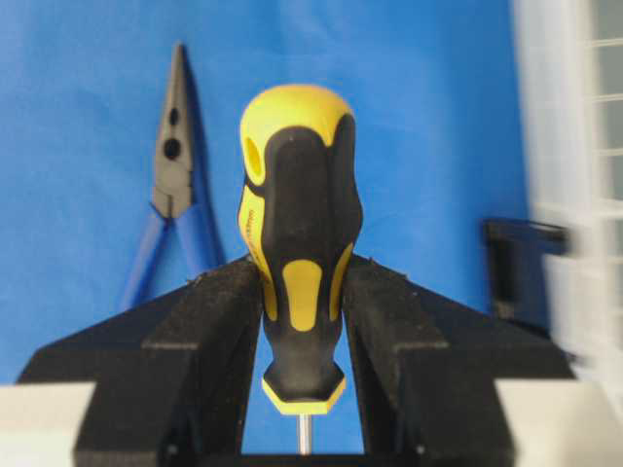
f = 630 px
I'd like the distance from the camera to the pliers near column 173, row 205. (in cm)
It's 28.4 cm away.

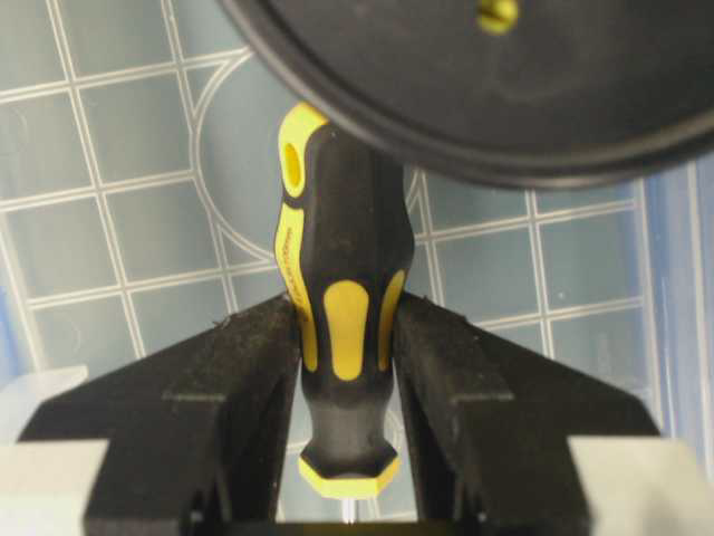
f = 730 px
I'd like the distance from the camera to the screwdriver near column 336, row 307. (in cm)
It's 13.2 cm away.

